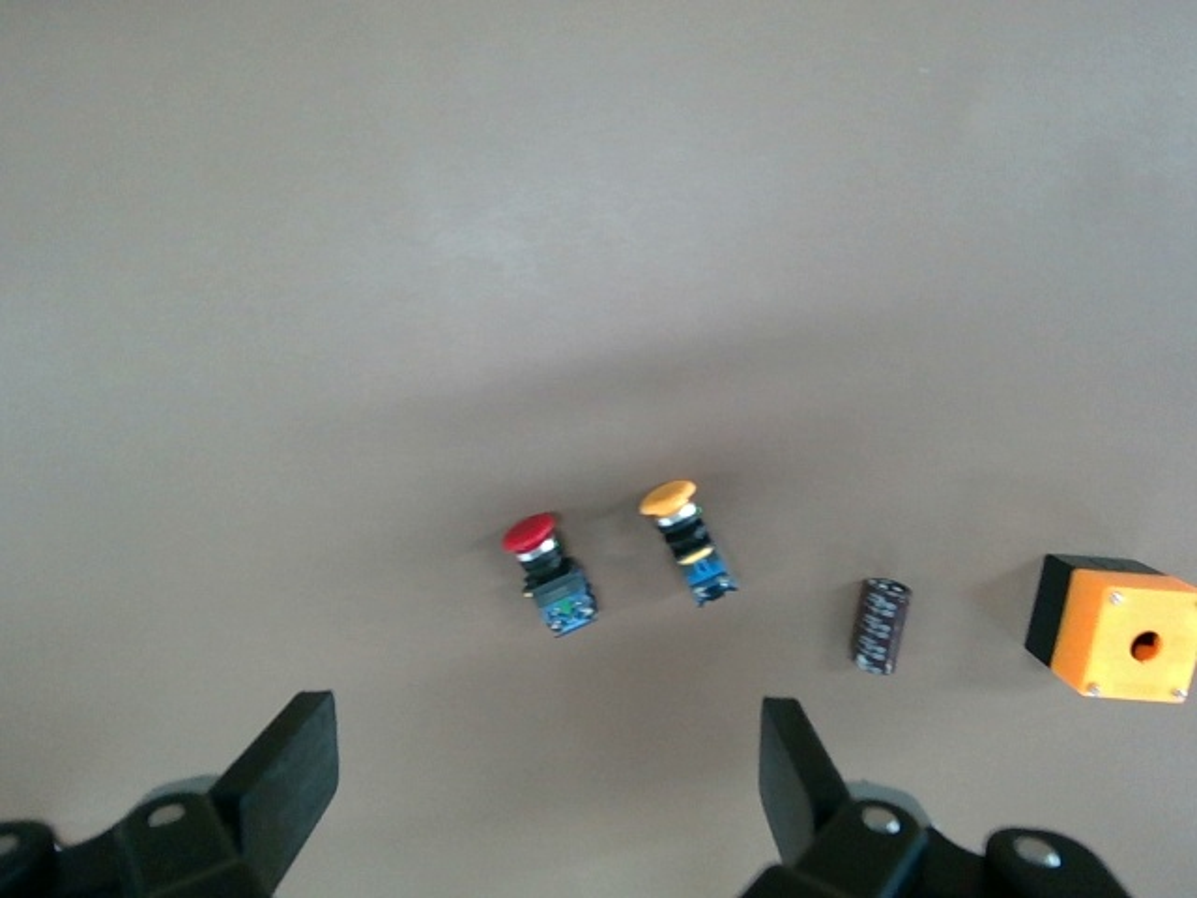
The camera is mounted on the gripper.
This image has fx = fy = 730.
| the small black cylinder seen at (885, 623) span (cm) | 6.7 |
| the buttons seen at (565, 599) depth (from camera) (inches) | 19.1 |
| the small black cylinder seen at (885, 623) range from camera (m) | 0.495 |
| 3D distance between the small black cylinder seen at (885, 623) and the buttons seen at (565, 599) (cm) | 22.0 |
